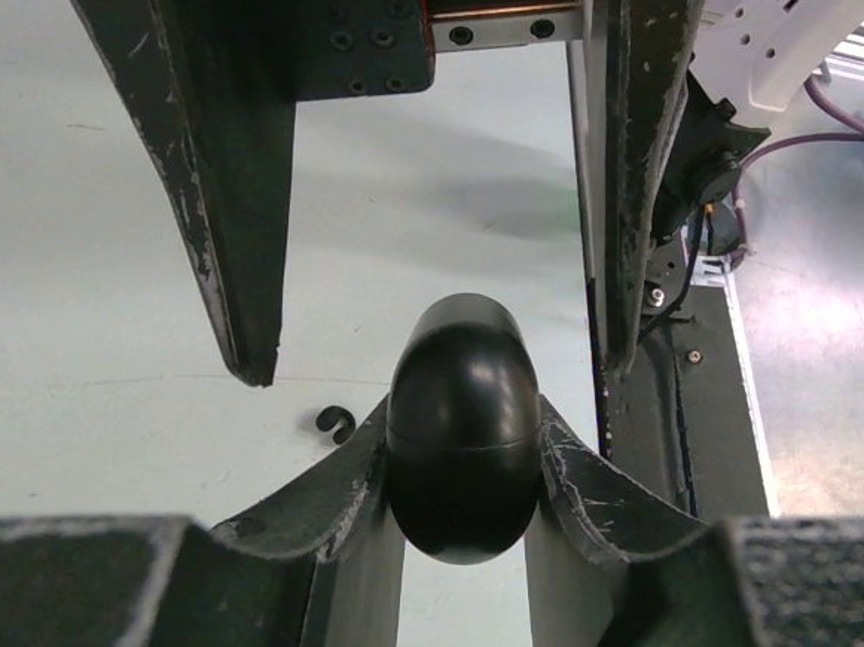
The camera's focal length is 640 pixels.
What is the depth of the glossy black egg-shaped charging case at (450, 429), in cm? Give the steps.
Real span ≈ 2.6 cm
Edge pixels: (385, 429), (540, 429)
Apparent span = 540 − 385 = 155 px
Distance from the camera = focal length × real span ÷ apparent span = 640 × 2.6 ÷ 155 = 10.7 cm
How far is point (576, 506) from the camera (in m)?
0.08
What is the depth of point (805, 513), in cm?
45.9
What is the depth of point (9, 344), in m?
0.39
